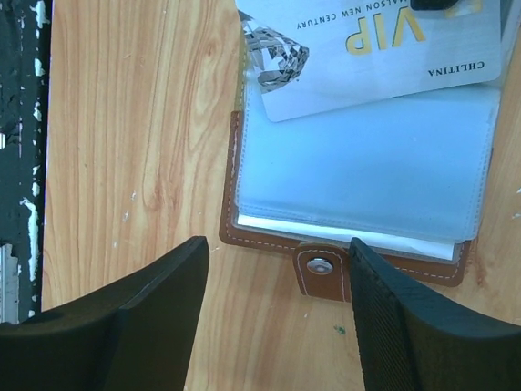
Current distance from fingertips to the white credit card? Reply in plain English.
7.7 cm away.

